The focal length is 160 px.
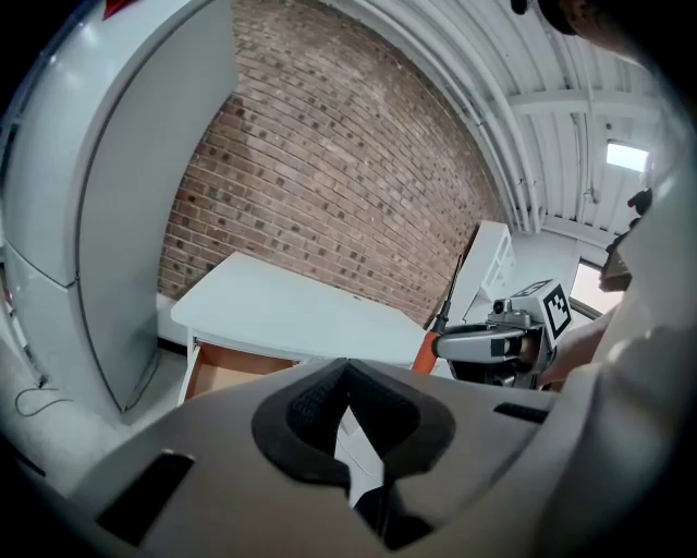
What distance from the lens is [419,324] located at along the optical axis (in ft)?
5.25

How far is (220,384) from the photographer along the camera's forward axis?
14.40 inches

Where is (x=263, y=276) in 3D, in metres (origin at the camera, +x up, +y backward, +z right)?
(0.009, -0.656, -0.357)

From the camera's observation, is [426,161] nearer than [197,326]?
No

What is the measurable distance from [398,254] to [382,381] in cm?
117.2

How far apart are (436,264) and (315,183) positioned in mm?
1199

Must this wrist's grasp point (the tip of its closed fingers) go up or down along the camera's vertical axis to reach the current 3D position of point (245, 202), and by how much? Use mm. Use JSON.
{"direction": "up", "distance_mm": 427}

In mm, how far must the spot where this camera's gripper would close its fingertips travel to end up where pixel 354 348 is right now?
411

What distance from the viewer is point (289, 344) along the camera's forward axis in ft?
1.16

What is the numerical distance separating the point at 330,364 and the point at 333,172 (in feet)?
3.11

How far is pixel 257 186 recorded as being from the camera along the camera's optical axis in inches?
26.99

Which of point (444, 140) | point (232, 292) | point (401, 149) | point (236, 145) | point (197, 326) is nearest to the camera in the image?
point (197, 326)

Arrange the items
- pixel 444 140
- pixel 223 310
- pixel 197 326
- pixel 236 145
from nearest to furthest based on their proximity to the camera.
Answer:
pixel 197 326, pixel 223 310, pixel 236 145, pixel 444 140

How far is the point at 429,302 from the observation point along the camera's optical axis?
153.4cm

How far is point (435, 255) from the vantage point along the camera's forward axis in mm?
1334

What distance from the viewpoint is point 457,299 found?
4.654ft

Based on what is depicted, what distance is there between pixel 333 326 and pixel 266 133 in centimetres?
94.4

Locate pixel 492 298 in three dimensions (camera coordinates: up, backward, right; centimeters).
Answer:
(-23.7, -160.1, 176.1)

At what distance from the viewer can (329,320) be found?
1.915 feet

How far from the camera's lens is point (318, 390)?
2.75 inches

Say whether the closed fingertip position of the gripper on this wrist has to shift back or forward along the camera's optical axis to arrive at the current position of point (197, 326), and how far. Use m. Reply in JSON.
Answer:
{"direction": "forward", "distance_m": 0.143}

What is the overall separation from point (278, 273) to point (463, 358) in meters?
0.81

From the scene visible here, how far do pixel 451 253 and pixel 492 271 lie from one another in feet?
1.72

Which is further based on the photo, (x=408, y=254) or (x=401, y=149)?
(x=408, y=254)

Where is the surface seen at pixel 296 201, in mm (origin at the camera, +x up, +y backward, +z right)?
(401, -786, -260)

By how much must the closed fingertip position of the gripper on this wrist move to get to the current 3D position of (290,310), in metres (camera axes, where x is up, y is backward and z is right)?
(-0.050, -0.406, -0.193)

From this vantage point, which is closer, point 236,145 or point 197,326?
point 197,326
